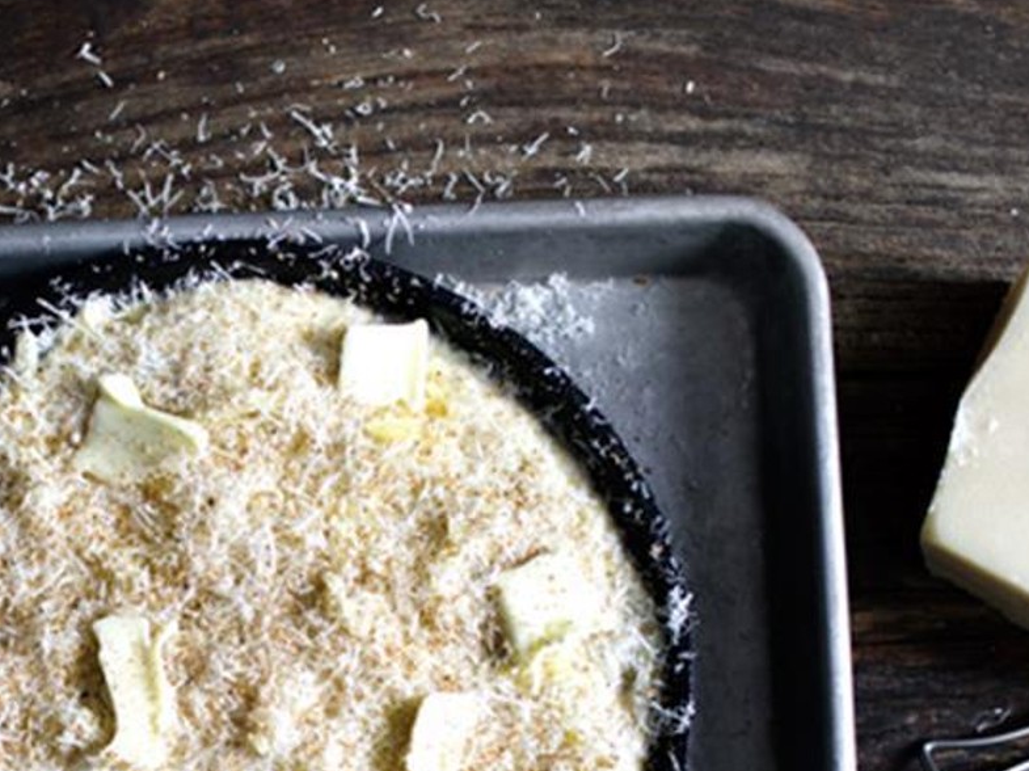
Query: depth of the butter cube at (x=135, y=689)
Give it in inches. No need to be exact. Leave out the unit.
Result: 26
Query: Judging from the image, how far is the butter cube at (x=135, y=689) from the spot at (x=640, y=3) in inches? No need to be exact. Leave out the unit.
Result: 10
Query: depth from camera for the spot at (x=244, y=5)
Give it in inches. No need to be exact. Leave out the unit.
Result: 30
Query: How far does the spot at (x=442, y=649) lie from the point of view of this shot in inches? No need to be exact. Leave out the unit.
Result: 27
Query: How far is the spot at (x=328, y=451) from the spot at (x=244, y=5) in inches? No need to be exact. Leave out the unit.
Result: 6
Query: Please verify whether the lens is less than 64 inches from the spot at (x=640, y=3).
Result: Yes.
